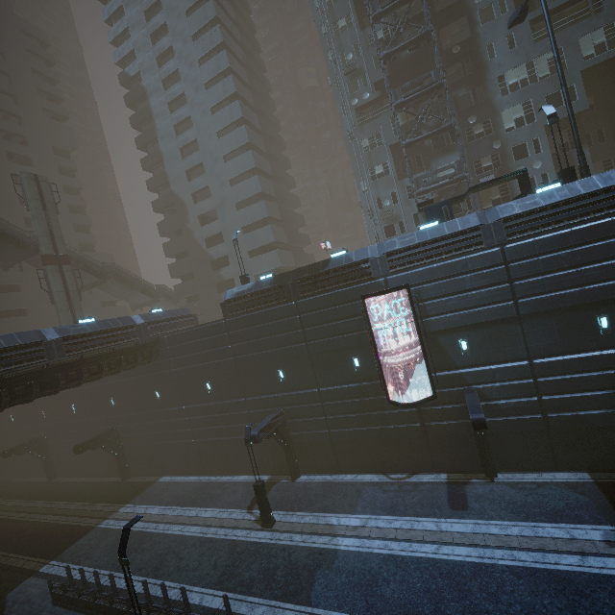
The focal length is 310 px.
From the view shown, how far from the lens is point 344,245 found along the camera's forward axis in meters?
66.0

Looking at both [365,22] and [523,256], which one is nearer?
[523,256]

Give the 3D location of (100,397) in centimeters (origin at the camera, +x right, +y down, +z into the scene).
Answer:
(-1982, 860, 2944)

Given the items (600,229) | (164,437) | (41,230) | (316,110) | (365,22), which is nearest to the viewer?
(600,229)

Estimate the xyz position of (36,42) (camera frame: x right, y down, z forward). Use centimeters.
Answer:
(-4239, -4149, 4819)

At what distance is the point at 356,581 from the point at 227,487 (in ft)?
41.9

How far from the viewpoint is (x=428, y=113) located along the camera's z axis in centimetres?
2641

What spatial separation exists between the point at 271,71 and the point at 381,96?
4769cm

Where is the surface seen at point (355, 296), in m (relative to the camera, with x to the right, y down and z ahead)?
(2.89, -0.67, 18.70)

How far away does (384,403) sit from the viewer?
61.5ft

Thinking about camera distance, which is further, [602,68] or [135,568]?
[602,68]

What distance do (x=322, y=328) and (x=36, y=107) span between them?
5739 centimetres

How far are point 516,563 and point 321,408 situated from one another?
1161 cm

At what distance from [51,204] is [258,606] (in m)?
36.8

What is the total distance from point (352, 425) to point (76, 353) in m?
17.9

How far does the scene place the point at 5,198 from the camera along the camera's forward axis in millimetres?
39469

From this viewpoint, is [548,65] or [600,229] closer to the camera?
[600,229]

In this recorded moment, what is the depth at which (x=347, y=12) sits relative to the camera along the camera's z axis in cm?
3041

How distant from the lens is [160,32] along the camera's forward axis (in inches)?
1559

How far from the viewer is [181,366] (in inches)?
978

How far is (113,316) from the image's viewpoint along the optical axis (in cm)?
4728

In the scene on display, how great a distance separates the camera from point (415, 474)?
18562 mm

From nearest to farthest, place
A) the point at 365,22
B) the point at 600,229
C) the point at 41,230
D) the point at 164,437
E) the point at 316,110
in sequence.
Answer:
the point at 600,229 → the point at 164,437 → the point at 41,230 → the point at 365,22 → the point at 316,110
